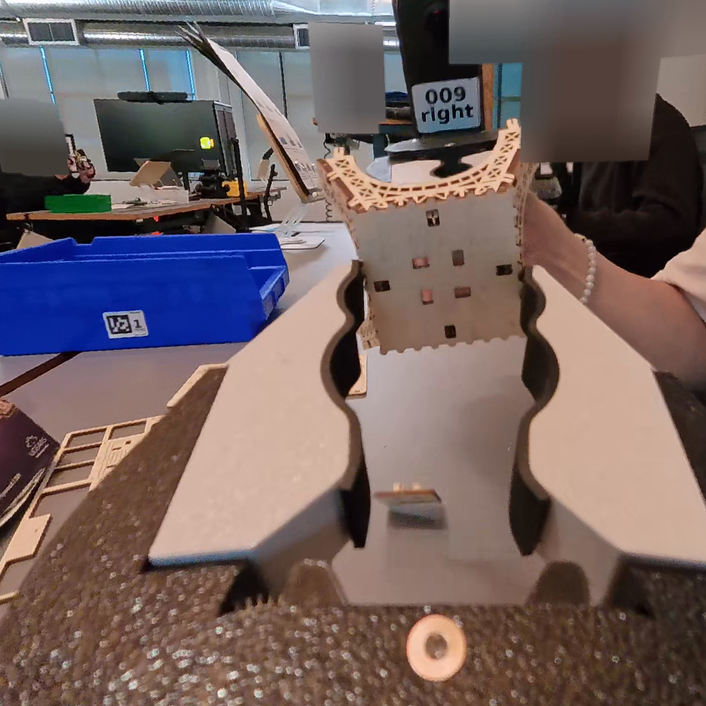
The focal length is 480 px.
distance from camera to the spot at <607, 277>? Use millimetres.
It's 348 millimeters away.
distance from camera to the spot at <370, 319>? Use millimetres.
It's 146 millimeters away.
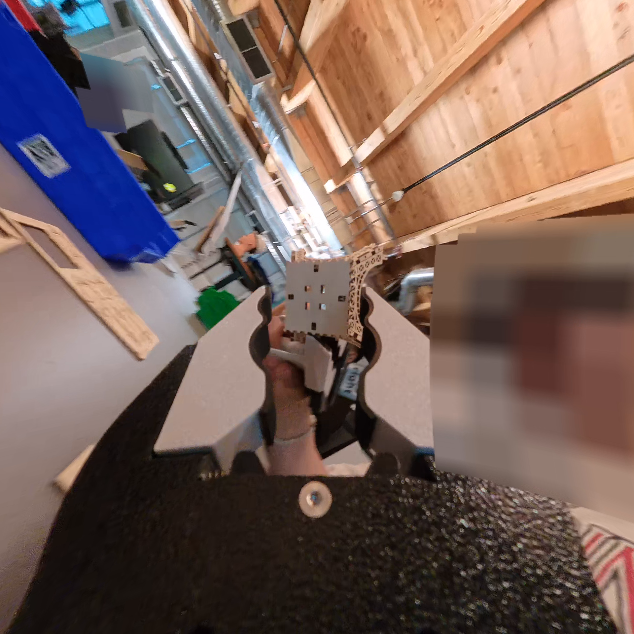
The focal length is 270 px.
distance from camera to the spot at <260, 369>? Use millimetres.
It's 83 millimeters away.
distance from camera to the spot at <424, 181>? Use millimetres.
It's 2992 millimeters away.
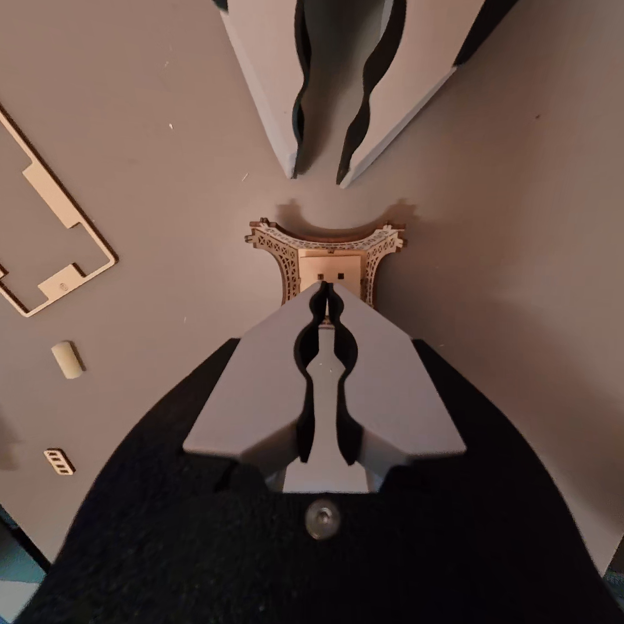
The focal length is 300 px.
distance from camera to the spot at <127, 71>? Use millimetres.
It's 143 millimeters away.
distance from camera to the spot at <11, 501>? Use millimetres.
It's 319 millimeters away.
